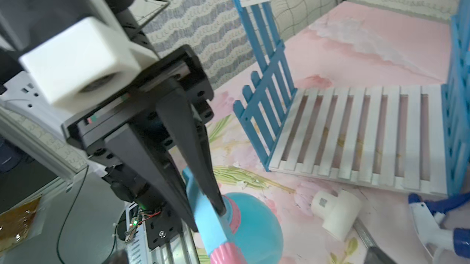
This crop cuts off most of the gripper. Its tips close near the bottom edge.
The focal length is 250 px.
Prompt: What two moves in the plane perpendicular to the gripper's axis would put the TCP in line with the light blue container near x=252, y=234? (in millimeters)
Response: 6 mm right, 68 mm down

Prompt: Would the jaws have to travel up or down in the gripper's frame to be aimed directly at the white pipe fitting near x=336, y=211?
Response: down

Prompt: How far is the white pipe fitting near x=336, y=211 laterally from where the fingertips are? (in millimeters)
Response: 132 mm right

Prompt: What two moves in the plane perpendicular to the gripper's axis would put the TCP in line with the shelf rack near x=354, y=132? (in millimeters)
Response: 201 mm right, 141 mm down

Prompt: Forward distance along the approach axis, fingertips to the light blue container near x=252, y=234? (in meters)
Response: roughly 0.07 m

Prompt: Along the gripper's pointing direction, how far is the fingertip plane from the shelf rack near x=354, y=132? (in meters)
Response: roughly 0.34 m

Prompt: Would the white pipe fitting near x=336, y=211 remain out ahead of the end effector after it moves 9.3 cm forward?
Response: yes

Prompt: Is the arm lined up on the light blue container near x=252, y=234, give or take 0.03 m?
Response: no

